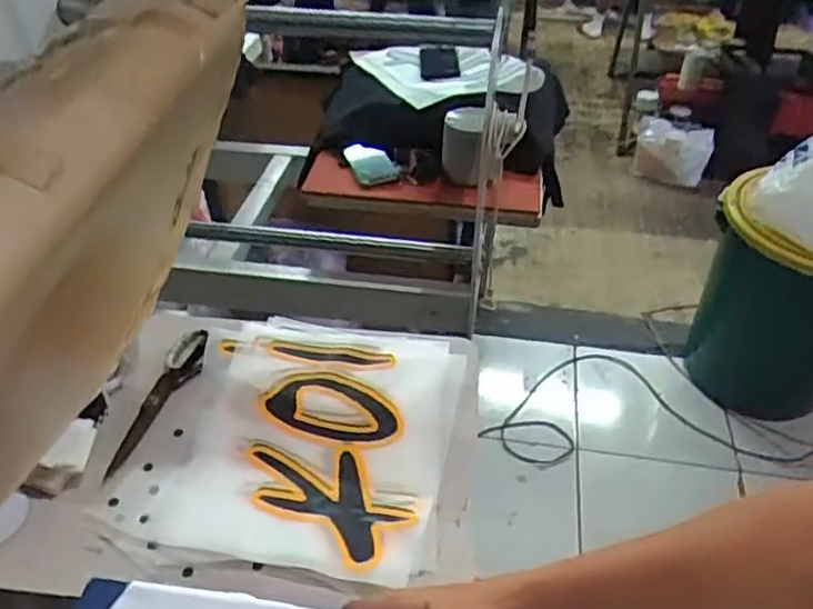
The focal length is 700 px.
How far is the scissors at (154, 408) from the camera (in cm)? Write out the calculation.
Edges: (203, 355), (104, 474)
Actual span across the line of sight ≈ 18.7 cm
Span in pixels = √((203 − 104)² + (474 − 355)²) = 155 px
Distance = focal length × actual span / span in pixels = 700 × 18.7 / 155 = 84.5 cm
